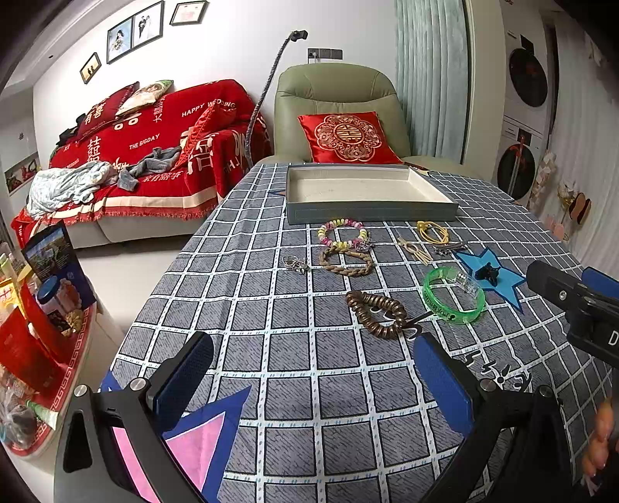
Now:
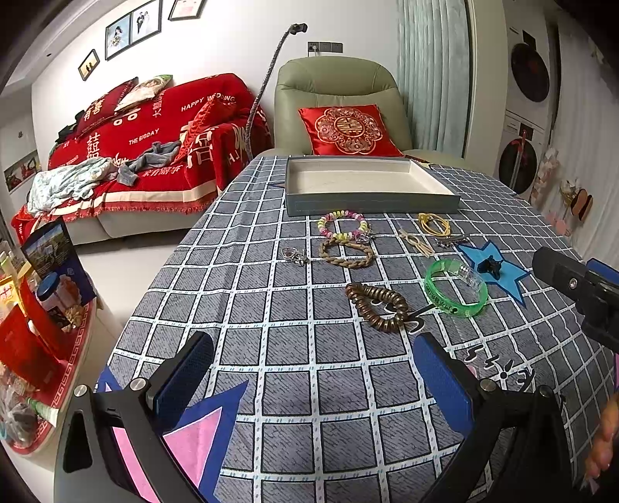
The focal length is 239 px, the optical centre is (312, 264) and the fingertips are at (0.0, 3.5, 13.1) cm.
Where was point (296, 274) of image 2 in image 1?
[296, 281]
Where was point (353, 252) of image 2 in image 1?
[353, 260]
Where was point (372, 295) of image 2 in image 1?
[372, 302]
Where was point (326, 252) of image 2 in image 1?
[327, 260]
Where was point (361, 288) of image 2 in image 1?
[361, 295]
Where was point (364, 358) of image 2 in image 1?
[363, 364]
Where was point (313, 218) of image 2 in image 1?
[313, 227]
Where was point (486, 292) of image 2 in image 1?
[483, 299]
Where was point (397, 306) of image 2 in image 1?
[395, 313]
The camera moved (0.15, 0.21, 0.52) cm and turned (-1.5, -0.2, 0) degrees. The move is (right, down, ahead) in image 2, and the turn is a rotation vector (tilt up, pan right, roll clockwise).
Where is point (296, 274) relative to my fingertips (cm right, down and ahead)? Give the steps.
In image 1: (296, 281)
Lens distortion: small
Corrected for the turn = (296, 281) rotated by (1.5, 0.2, 0) degrees = (297, 275)
Disparity in x = 297 - 296 = 1 px, too small to triangulate
Depth by eye ≈ 25.1 cm
Right of the camera = (x - centre x) × depth / focal length = (296 - 312) × 25.1 / 239 = -1.7 cm
Down from the camera = (y - centre y) × depth / focal length = (274 - 264) × 25.1 / 239 = 1.1 cm
From the fingertips = (right, down, depth) - fingertips = (-1.7, 1.1, 25.1) - (0.0, 3.5, 13.1) = (-1.7, -2.4, 12.0) cm
Would closing now pinch that exact spot? no
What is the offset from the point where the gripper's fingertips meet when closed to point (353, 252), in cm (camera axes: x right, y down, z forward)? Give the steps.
In image 1: (353, 260)
Lens distortion: small
Corrected for the turn = (353, 260) rotated by (1.5, 0.2, 0) degrees = (354, 254)
Disparity in y = 254 - 252 = 2 px, too small to triangulate
Depth by eye ≈ 27.7 cm
Right of the camera ≈ 4.9 cm
Down from the camera ≈ -1.5 cm
From the fingertips = (right, down, depth) - fingertips = (4.9, -1.5, 27.7) - (0.0, 3.5, 13.1) = (4.9, -5.0, 14.6) cm
Would closing now pinch that exact spot? no
